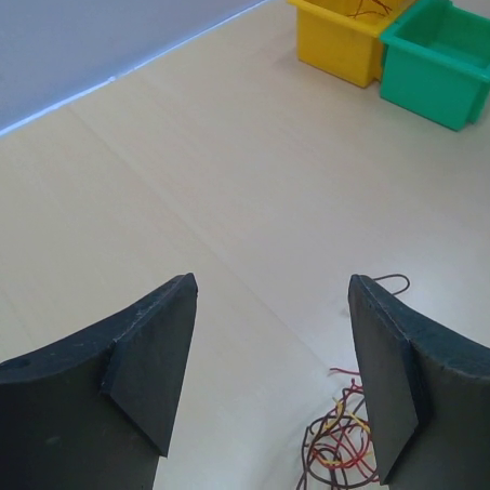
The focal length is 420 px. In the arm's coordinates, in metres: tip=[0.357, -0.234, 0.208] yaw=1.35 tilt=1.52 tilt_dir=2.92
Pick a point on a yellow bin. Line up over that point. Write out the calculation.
Yellow bin: at (342, 24)
Spot straight below the gripper: (287, 415)
Gap right in the image ≈ 0.062 m
Gap up in the image ≈ 0.369 m
Image right, in the arm's axes = (cos(yaw), sin(yaw)) = (cos(1.35), sin(1.35)) = (0.219, 0.976)
Image up, in the arm's axes = (-sin(yaw), cos(yaw)) = (-0.976, 0.219)
Move = gap right * image right + gap up * image up = 0.062 * (0.219, 0.976) + 0.369 * (-0.976, 0.219) = (-0.347, 0.141) m
Goal = tip + move = (0.357, -0.234) + (-0.347, 0.141) = (0.010, -0.093) m
Length of the move = sqrt((-0.347)^2 + 0.141^2) = 0.375 m
Lined up before moving (within 0.02 m)? 0.375 >= 0.02, so no
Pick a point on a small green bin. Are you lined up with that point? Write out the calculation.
Small green bin: at (452, 89)
Spot straight below the gripper: (287, 415)
Gap right in the image ≈ 0.170 m
Gap up in the image ≈ 0.296 m
Image right, in the arm's axes = (cos(yaw), sin(yaw)) = (cos(1.35), sin(1.35)) = (0.219, 0.976)
Image up, in the arm's axes = (-sin(yaw), cos(yaw)) = (-0.976, 0.219)
Move = gap right * image right + gap up * image up = 0.170 * (0.219, 0.976) + 0.296 * (-0.976, 0.219) = (-0.252, 0.231) m
Goal = tip + move = (0.357, -0.234) + (-0.252, 0.231) = (0.105, -0.003) m
Length of the move = sqrt((-0.252)^2 + 0.231^2) = 0.342 m
Lined up (within 0.02 m)? 0.342 >= 0.02, so no
